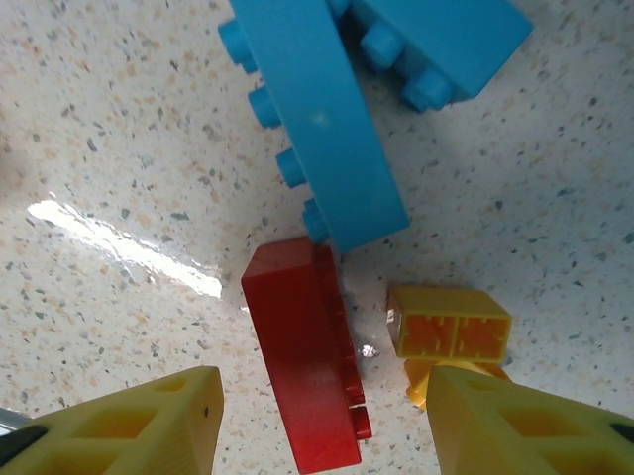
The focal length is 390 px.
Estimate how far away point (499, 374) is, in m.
0.129
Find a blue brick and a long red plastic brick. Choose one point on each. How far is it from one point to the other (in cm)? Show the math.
Blue brick: at (287, 40), depth ≈ 8.4 cm
Long red plastic brick: at (289, 279), depth ≈ 9.9 cm
Difference in the image plane ≈ 5.4 cm
Depth difference = 9.9 - 8.4 = 1.5 cm
Distance = √(difference in the image plane² + depth difference²) = √(5.4² + 1.5²) = 5.6 cm
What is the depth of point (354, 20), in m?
0.093
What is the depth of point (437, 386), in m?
0.086
